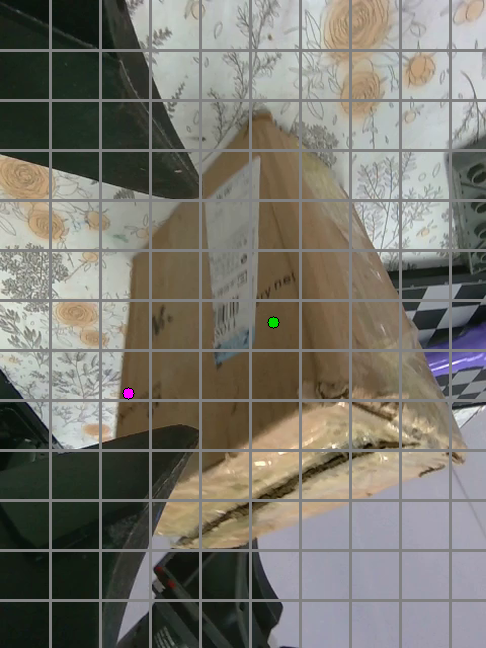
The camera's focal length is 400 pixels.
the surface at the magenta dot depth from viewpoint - 0.249 m
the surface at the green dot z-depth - 0.163 m
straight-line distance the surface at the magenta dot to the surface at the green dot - 0.129 m
